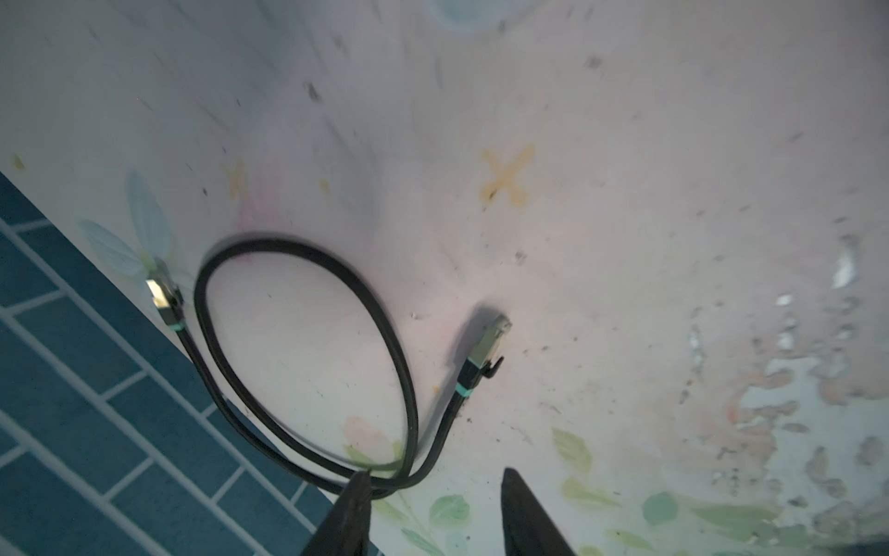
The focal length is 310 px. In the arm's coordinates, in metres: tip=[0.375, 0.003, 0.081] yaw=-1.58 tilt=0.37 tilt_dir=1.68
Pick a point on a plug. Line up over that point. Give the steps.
Plug: pixel (489, 337)
Going straight down, the gripper lands at: (478, 350)
Gap right in the picture ≈ 0.004 m
Gap up in the picture ≈ 0.008 m
Picture right, in the arm's axes = (cos(yaw), sin(yaw)) = (cos(-1.58), sin(-1.58)) = (-0.009, -1.000)
Picture up, in the arm's axes = (-sin(yaw), cos(yaw)) = (1.000, -0.009)
Move = gap right · picture right + gap up · picture up = 0.004 · (-0.009, -1.000) + 0.008 · (1.000, -0.009) = (0.008, -0.004) m
Target = tip + move = (0.375, 0.003) + (0.008, -0.004) = (0.383, -0.001) m
Distance to move = √(0.008² + (-0.004)²) = 0.009 m
Lined up before moving (within 0.02 m)? 0.009 < 0.02, so yes
